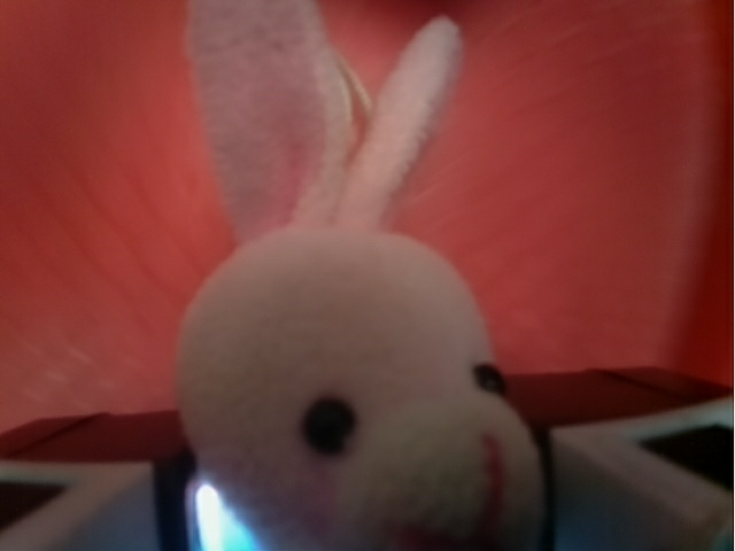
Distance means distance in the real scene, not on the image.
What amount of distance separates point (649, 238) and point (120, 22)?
132 millimetres

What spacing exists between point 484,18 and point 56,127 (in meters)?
0.095

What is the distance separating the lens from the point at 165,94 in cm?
7.6

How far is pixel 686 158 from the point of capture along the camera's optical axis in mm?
87

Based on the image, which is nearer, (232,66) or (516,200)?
(232,66)

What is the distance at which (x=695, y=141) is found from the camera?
0.284 ft

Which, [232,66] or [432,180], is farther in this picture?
[432,180]

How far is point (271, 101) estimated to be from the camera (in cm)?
6.3

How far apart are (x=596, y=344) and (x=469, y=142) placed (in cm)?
6.0

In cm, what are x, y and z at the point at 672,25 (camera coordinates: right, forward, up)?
(8.1, 8.2, 6.4)

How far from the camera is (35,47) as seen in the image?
0.072 m

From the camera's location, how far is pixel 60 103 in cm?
7.5

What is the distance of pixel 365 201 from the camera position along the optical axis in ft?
0.216

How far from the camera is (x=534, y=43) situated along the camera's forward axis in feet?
0.263

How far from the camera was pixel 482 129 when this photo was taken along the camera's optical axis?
0.271ft

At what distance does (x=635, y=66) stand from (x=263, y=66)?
87 millimetres

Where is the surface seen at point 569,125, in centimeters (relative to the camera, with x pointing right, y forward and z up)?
(5.1, 8.4, 3.6)

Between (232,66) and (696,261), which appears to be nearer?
(232,66)

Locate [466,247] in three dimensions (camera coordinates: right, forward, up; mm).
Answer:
(27, 87, 8)

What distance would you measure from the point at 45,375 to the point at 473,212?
107 mm

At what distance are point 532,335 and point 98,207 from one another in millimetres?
104
